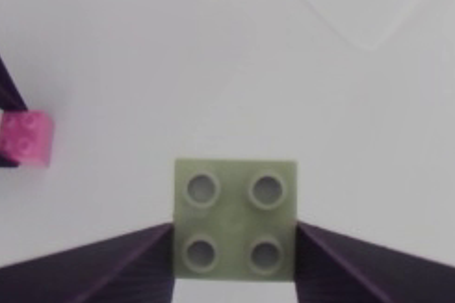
The true width of the olive-green duplo brick located at (236,203) is 1.2 inches.
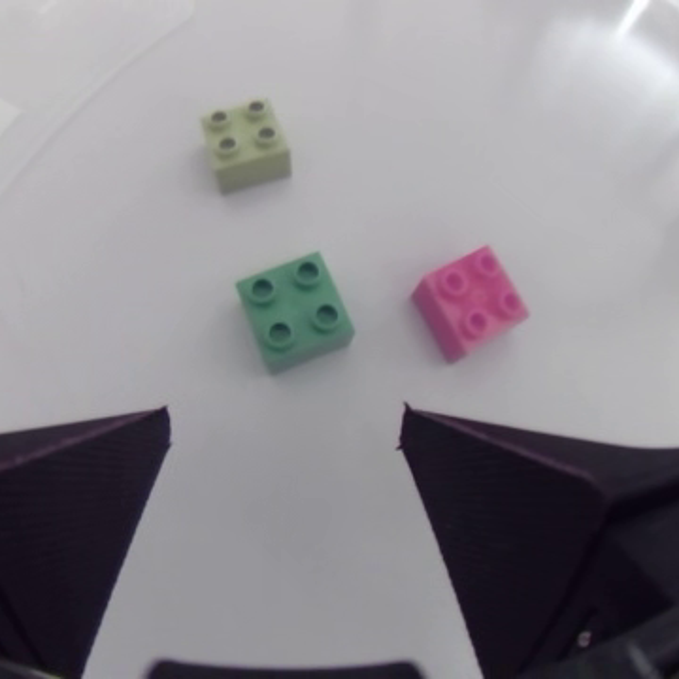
The true width of the green brick located at (297,310) is 1.2 inches.
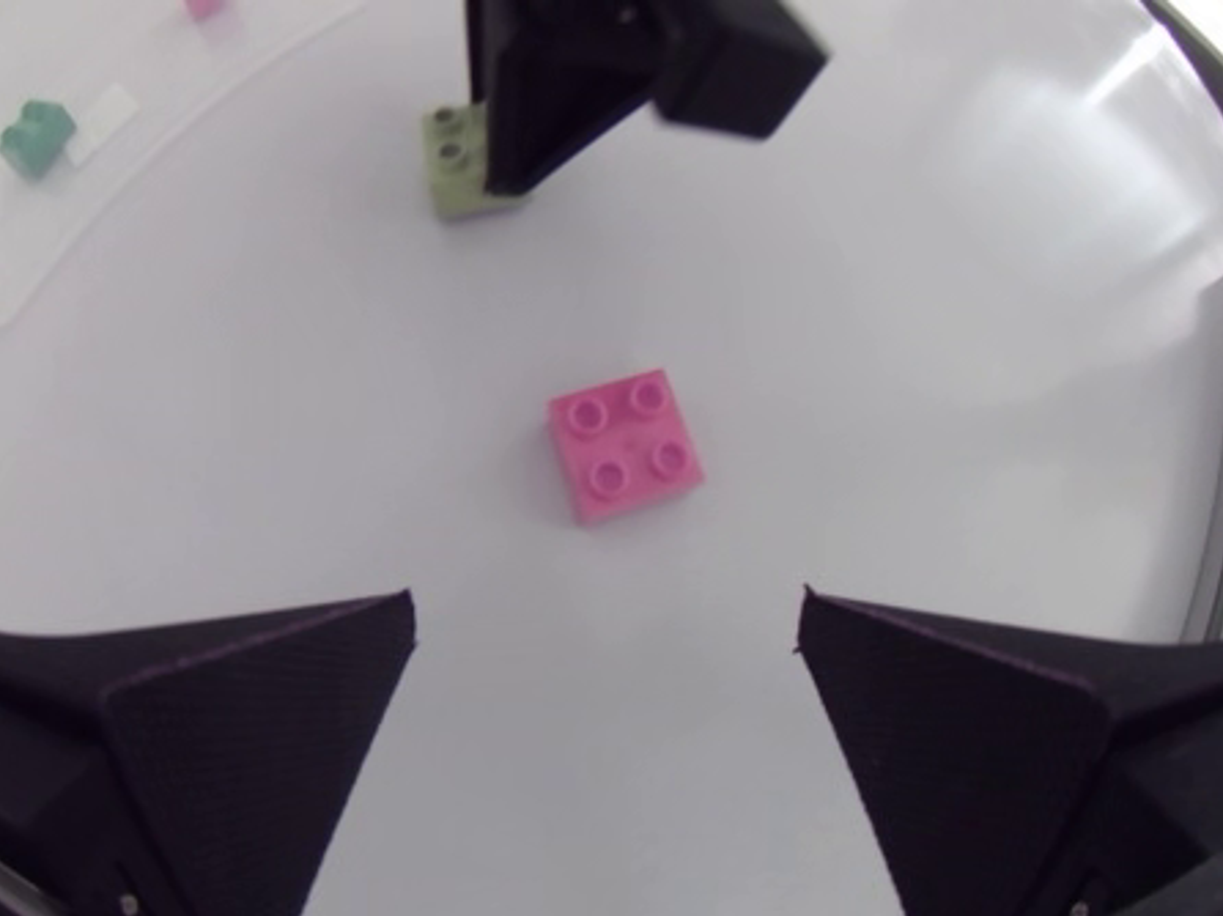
The true width of the red brick located at (629,448) is 1.3 inches.
